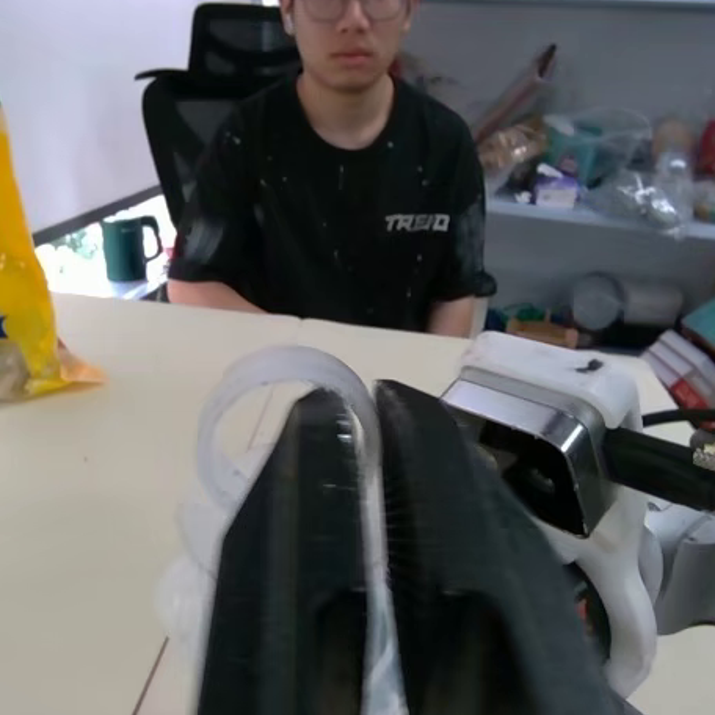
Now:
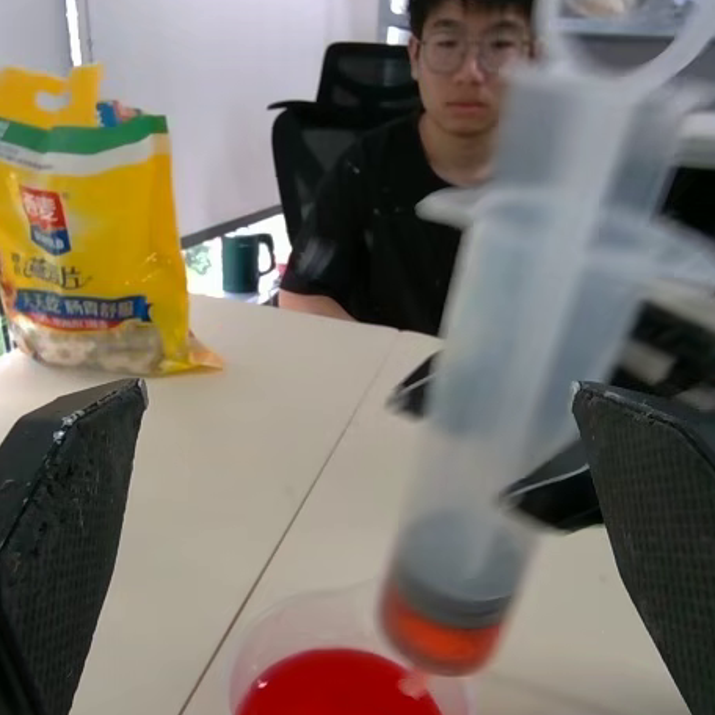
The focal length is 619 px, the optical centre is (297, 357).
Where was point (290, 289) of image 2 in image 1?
[179, 277]
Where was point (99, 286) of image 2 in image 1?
out of view
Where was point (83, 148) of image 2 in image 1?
out of view
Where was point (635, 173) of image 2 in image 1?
moved
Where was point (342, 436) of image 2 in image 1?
[248, 450]
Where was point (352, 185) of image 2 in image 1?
[235, 159]
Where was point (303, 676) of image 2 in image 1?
out of view
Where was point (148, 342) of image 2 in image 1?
[6, 362]
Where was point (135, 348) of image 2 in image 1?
out of view
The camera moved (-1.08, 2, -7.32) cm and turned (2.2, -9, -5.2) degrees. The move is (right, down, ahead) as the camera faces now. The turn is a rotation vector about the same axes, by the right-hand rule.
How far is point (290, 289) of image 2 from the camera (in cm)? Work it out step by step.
In image 1: (179, 277)
Lens distortion: small
Corrected for the turn = (179, 277) rotated by (-2.2, 9, 5.2) degrees = (284, 296)
Disparity in y = 296 − 289 = 7 px, too small to triangulate
Depth by eye ≈ 99.8 cm
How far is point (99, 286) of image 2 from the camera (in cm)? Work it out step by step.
In image 1: out of view, so can't triangulate
Depth by eye ≈ 54.9 cm
